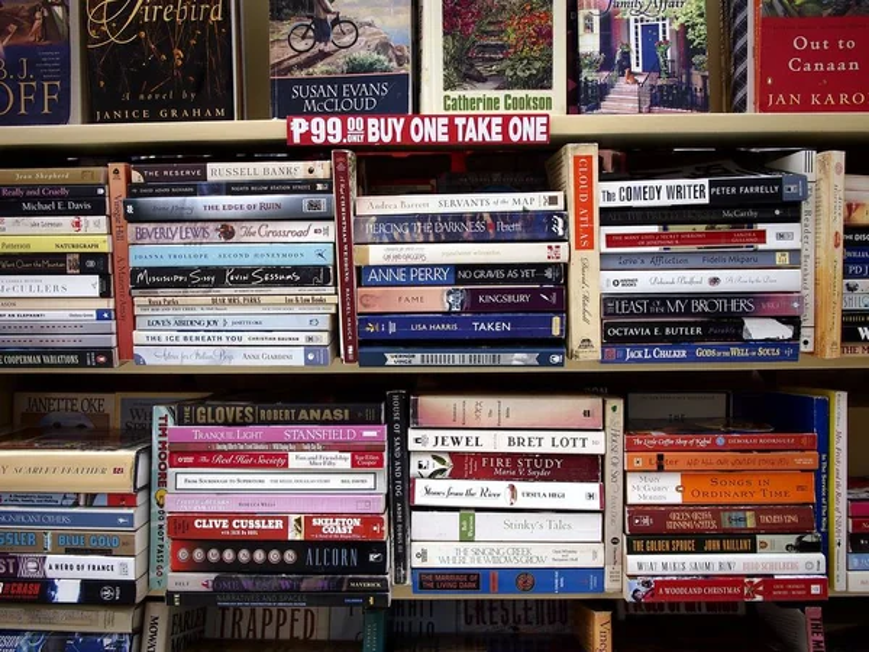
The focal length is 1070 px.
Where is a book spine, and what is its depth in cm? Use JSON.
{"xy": [278, 504], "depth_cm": 103.9}
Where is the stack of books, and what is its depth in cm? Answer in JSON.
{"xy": [275, 504], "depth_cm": 104.0}
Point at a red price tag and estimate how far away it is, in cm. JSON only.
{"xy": [420, 128], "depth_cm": 101.5}
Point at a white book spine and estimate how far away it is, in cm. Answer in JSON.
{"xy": [459, 203], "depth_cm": 103.0}
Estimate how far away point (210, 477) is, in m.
1.04
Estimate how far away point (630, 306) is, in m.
1.03
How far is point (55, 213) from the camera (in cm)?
104.7
